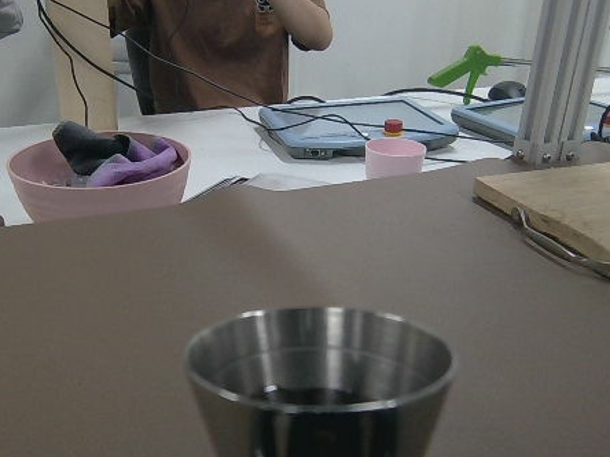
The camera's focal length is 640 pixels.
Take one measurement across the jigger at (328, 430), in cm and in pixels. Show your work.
Physical size: about 5.9 cm
Opposite edges: (208, 430), (432, 430)
Size in the image = 432 - 208 = 224 px
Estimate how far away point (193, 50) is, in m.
1.424
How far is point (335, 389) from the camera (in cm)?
19.4
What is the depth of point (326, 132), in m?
1.042
